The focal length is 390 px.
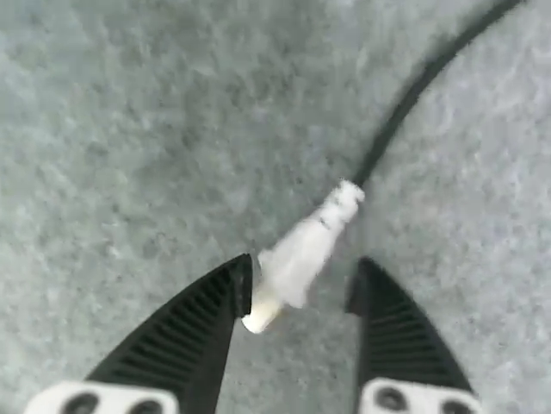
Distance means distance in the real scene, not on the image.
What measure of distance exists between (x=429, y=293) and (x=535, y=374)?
5.0 centimetres

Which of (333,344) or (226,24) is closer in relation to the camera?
(226,24)

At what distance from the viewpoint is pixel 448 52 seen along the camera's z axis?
0.109 m

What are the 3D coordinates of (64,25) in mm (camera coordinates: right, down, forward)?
(-64, -53, 113)

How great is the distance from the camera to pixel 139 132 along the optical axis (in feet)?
0.398

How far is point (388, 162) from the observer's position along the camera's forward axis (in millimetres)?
119

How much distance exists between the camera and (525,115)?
113 mm

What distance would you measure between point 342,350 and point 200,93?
0.101 metres

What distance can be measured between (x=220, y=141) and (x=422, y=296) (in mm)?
84

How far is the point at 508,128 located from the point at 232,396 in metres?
0.134

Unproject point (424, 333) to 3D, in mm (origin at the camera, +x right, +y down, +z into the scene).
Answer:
(34, 30, 95)

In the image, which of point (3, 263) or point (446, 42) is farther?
point (3, 263)

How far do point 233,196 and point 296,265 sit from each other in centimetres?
3.0

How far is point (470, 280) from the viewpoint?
0.129 m

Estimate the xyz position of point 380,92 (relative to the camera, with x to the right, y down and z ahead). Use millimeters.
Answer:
(28, -33, 113)

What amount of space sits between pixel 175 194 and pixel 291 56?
2.22 inches

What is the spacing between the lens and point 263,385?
0.148 meters

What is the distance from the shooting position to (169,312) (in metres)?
0.095

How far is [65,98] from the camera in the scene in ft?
0.393

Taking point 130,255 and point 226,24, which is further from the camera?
point 130,255

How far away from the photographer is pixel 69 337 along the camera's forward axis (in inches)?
5.85
